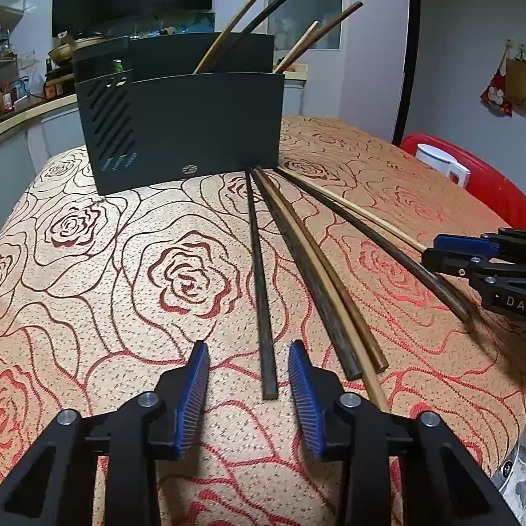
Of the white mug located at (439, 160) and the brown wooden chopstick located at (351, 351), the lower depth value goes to the brown wooden chopstick.
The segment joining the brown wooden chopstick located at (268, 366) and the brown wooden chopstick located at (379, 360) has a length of 5.7cm.
